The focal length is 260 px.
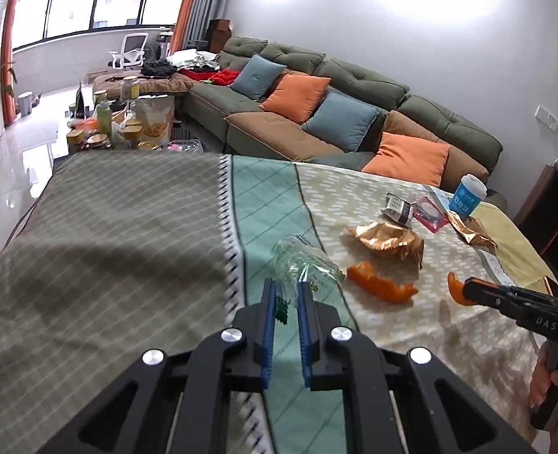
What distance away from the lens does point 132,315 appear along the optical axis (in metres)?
0.142

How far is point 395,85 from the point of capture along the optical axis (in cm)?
136.7

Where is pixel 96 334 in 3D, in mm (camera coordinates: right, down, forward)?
(-115, 68, 121)

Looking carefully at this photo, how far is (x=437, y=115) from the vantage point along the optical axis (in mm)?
1215

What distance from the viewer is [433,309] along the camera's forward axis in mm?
212

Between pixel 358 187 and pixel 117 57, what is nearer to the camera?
pixel 358 187

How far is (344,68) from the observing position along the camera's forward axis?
5.097ft

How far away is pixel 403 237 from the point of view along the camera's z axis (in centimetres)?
24.0

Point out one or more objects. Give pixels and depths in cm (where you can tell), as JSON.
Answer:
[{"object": "green sofa", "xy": [365, 84], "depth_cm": 145.0}, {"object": "clear green-printed plastic wrapper", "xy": [303, 262]}, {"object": "patterned tablecloth", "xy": [120, 235], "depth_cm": 17.1}]

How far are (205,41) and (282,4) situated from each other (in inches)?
47.37

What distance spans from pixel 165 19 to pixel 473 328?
5141 mm

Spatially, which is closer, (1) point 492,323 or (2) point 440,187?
(1) point 492,323

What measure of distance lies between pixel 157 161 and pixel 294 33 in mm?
2496

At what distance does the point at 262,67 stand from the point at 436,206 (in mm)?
1947

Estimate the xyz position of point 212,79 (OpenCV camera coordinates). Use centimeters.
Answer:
(-62.4, -135.1, 204.8)

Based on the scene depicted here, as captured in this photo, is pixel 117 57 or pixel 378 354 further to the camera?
pixel 117 57

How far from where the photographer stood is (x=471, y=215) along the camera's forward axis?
405 millimetres

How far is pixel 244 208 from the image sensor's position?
0.255 meters
